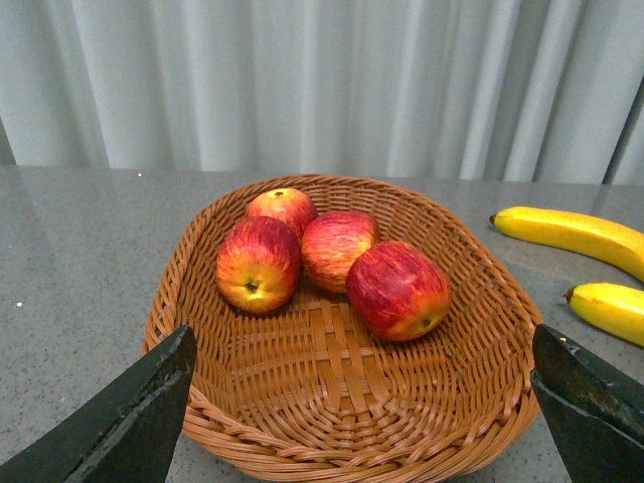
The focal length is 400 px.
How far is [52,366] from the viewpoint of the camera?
0.935ft

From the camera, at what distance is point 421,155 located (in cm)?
66.3

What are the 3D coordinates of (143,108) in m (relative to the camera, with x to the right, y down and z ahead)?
(-0.282, -0.220, 0.631)

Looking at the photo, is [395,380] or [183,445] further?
[395,380]

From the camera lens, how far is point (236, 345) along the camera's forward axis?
29.2 centimetres

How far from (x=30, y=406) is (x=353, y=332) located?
8.70 inches

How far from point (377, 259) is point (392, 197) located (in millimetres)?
159

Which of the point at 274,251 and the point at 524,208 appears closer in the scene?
the point at 274,251

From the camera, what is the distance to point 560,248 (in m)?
0.458

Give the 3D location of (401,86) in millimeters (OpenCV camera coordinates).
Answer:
(119, -240, 595)

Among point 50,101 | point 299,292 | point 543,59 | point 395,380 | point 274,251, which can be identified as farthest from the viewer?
point 50,101

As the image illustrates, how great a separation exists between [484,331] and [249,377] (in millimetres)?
160

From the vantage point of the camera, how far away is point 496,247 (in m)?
0.460

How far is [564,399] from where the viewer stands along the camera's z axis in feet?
0.282

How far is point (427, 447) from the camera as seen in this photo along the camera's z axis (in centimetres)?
16.1

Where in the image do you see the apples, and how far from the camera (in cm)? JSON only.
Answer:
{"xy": [397, 291], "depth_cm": 26.3}

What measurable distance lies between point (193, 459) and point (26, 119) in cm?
63.3

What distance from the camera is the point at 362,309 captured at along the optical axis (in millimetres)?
280
